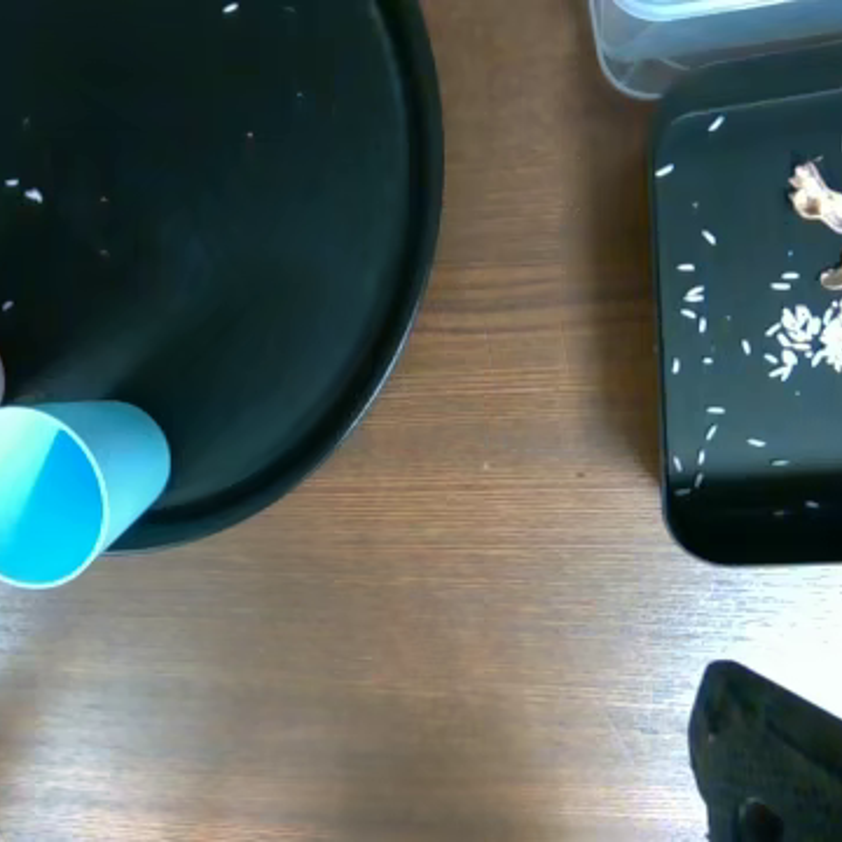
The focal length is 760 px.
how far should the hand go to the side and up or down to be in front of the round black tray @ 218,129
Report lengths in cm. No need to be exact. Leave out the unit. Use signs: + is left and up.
5, 5
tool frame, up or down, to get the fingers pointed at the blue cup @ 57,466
down
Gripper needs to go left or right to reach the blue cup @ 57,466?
left
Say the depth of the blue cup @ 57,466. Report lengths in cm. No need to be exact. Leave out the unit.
37
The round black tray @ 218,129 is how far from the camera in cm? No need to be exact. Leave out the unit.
35
